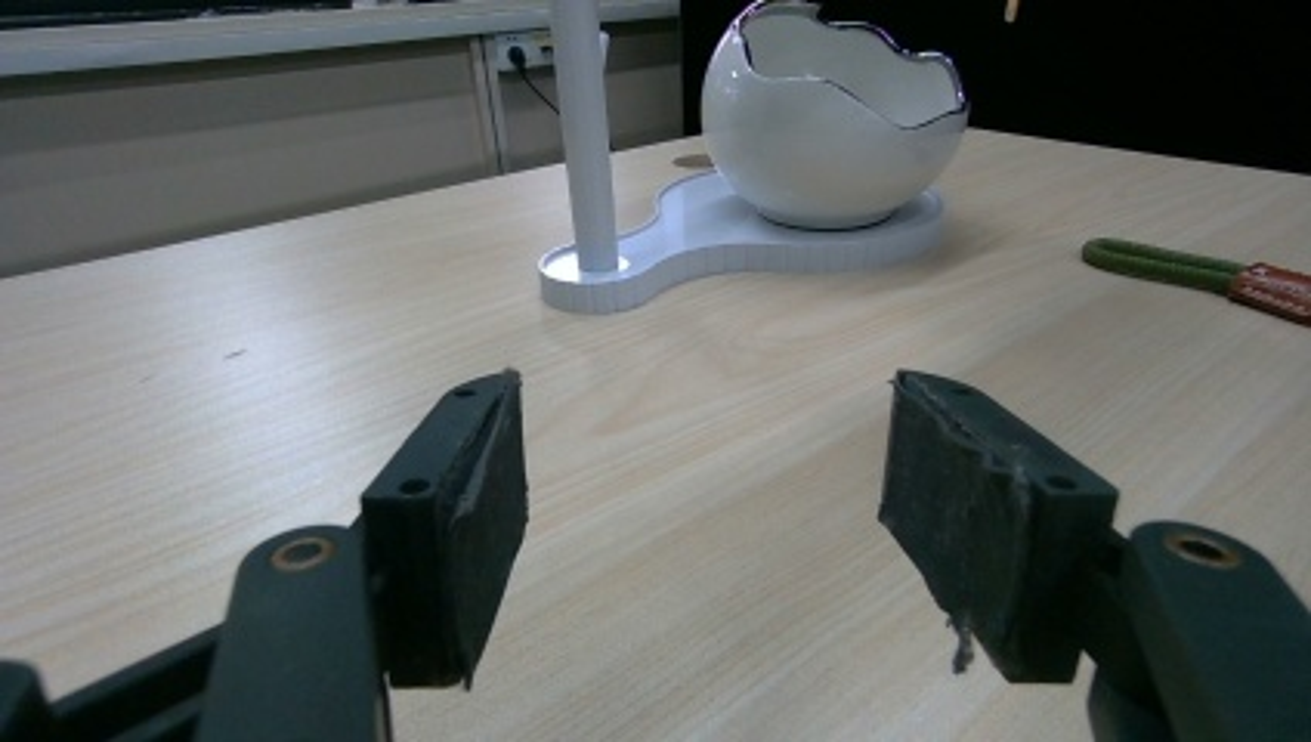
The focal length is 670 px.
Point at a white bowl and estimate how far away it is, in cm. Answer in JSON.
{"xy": [836, 112], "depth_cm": 29.4}
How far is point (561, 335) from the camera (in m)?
0.290
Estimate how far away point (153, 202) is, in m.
1.236
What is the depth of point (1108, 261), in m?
0.324
